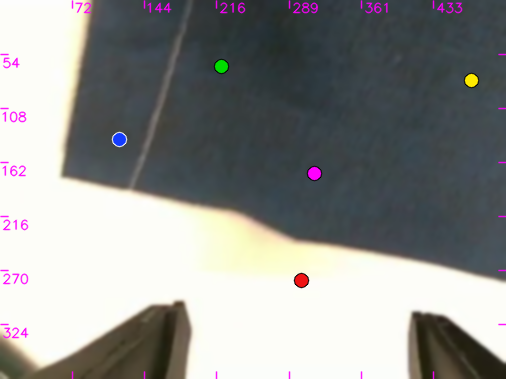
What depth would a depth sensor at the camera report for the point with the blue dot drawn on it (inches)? about 6.9 in
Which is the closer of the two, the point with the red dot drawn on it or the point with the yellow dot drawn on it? the point with the yellow dot drawn on it
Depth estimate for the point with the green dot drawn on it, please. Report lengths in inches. about 6.5 in
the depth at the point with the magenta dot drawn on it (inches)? about 7.3 in
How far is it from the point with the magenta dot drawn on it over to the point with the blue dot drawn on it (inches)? about 2.1 in
